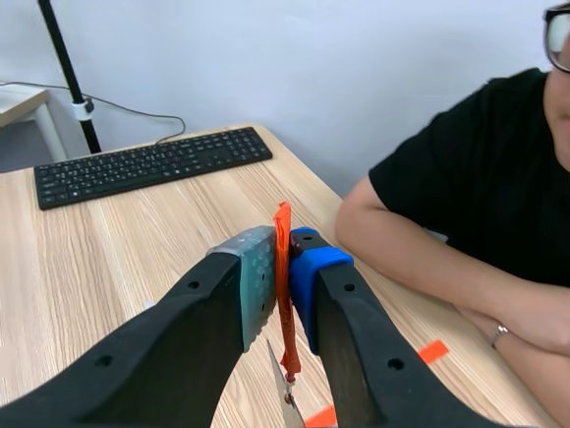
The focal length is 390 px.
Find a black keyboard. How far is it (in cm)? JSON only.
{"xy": [90, 177], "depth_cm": 67.2}
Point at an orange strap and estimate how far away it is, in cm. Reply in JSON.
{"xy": [285, 235], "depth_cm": 12.2}
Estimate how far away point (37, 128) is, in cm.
95.6
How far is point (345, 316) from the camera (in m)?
0.08
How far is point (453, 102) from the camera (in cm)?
80.0
